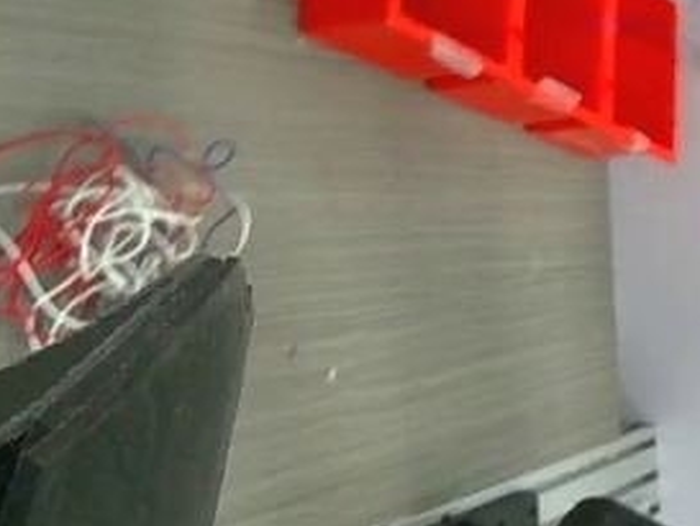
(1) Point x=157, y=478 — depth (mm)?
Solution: 119 mm.
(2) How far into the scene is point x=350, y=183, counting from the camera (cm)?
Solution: 61.6 cm.
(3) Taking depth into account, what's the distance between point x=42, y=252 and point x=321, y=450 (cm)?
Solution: 20.8 cm.
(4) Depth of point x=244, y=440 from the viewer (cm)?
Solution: 55.6 cm.
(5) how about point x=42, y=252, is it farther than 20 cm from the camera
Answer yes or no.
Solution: Yes.
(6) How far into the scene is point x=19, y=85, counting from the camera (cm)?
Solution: 46.3 cm.
